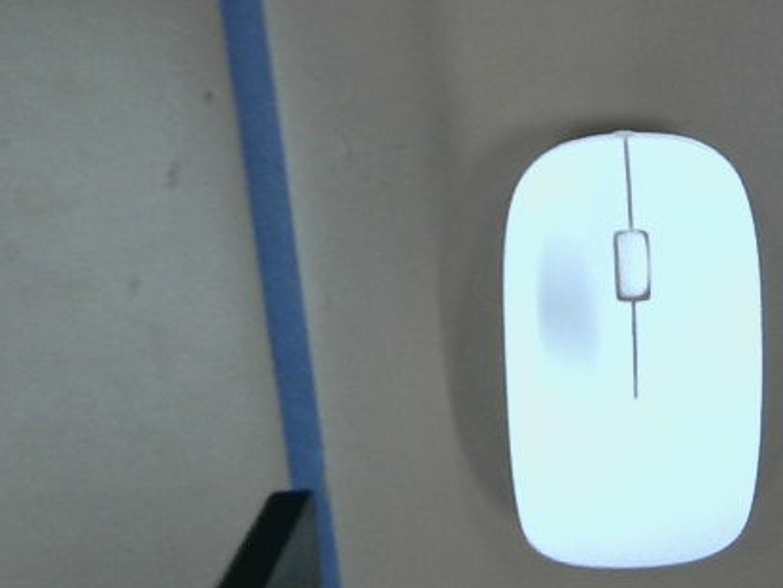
Does the mouse stretch wider than 12 cm? Answer yes or no. -> No
